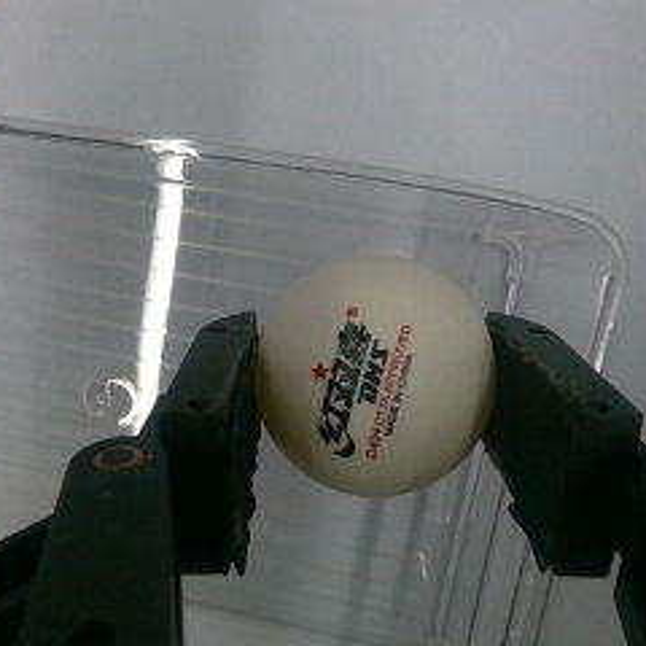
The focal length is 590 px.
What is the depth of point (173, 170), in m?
0.19
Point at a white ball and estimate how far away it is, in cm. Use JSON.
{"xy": [372, 353], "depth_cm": 7.8}
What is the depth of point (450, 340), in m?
0.08
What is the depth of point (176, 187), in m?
0.19
